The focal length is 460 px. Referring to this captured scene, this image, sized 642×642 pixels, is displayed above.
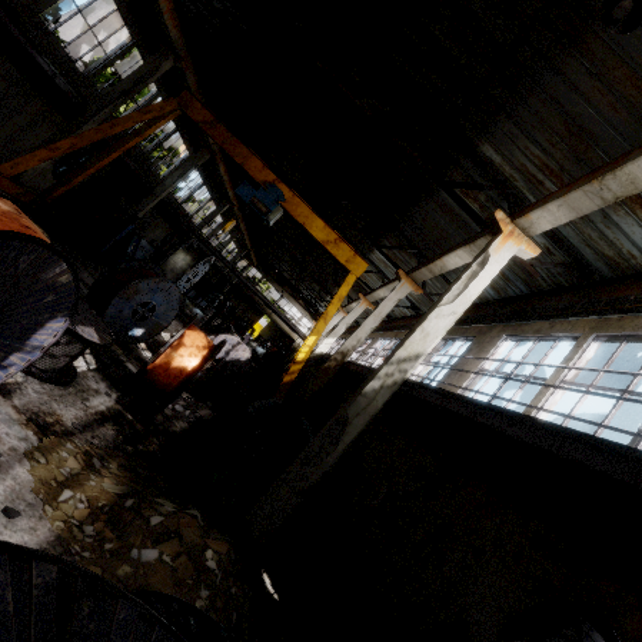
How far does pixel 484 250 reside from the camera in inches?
355

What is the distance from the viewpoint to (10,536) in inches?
184

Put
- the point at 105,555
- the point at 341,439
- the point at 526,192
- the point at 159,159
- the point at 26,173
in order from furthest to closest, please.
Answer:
the point at 159,159, the point at 26,173, the point at 526,192, the point at 341,439, the point at 105,555

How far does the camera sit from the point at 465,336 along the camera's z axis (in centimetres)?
1682

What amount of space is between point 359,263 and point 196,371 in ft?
28.4

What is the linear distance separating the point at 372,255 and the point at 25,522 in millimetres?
21561

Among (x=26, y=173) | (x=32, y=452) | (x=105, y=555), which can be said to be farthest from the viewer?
(x=26, y=173)

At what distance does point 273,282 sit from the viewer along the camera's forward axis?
67.8m

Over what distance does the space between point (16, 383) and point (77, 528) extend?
100 inches

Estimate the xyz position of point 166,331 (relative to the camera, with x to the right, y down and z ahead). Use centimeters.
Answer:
(-617, 25, 1939)

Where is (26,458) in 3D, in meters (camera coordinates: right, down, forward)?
(-3.31, 1.50, 5.73)

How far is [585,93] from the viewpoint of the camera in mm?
7268

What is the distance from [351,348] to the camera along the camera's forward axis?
16614 mm

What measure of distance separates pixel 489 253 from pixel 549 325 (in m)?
4.08

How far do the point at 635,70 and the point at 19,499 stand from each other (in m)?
9.78

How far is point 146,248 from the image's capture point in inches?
903

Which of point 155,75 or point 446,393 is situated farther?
point 155,75

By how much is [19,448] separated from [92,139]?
42.1ft

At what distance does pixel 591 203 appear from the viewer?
22.3ft

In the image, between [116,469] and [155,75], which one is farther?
[155,75]

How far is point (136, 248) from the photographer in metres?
21.6

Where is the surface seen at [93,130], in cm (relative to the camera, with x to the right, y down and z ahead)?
(-750, -642, 1525)
